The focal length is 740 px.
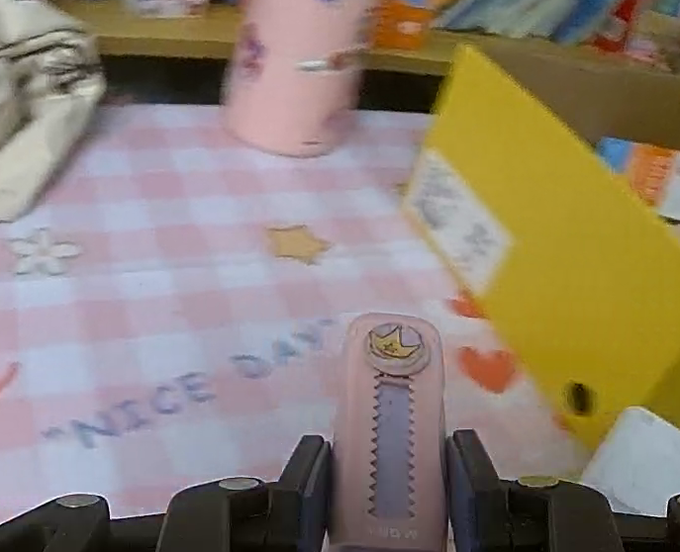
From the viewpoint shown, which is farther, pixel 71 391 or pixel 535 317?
pixel 535 317

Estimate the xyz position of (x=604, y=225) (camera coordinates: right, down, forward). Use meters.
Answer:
(0.123, -0.024, 0.329)

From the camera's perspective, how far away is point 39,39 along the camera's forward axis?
15.55 inches

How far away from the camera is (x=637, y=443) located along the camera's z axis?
224 mm

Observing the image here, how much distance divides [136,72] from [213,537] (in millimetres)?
487

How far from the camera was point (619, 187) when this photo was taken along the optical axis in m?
0.318

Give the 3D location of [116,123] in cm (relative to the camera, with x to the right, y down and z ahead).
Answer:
(-15.0, -10.1, 47.0)

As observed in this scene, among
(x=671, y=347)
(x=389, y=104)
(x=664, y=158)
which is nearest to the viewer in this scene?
(x=671, y=347)

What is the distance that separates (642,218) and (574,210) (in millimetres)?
44

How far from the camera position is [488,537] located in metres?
0.098

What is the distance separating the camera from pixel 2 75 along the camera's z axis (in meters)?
0.367

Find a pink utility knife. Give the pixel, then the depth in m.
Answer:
(389, 441), 0.139 m

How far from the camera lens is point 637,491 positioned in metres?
0.208

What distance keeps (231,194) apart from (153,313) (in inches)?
4.56

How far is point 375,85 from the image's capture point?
2.013ft

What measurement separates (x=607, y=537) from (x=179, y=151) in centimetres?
41.8

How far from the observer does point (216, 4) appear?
55.8 centimetres

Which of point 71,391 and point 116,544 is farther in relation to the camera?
point 71,391
